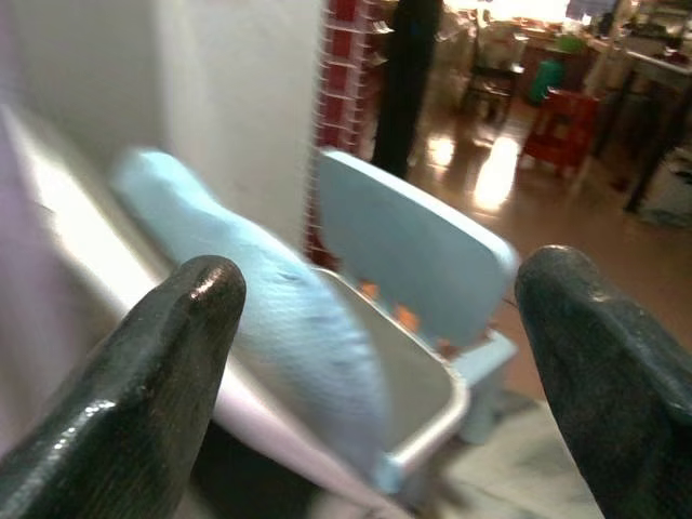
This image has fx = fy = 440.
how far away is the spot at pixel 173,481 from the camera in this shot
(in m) 0.071 m
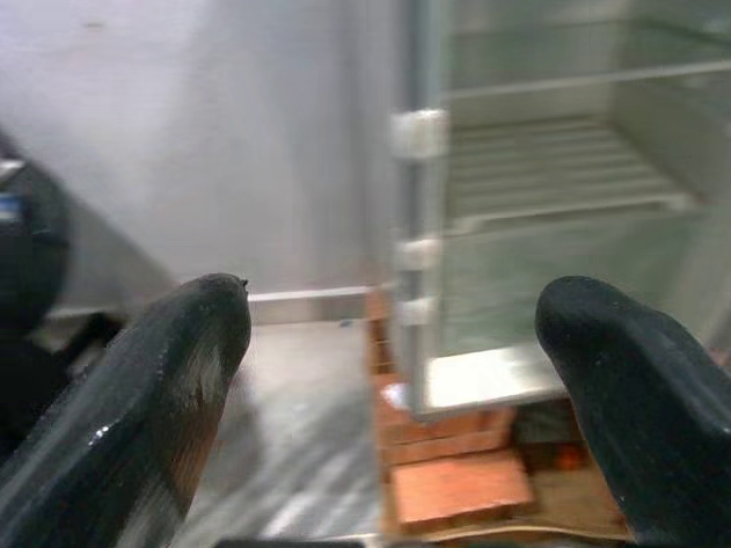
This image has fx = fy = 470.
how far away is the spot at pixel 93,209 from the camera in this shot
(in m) 0.919 m
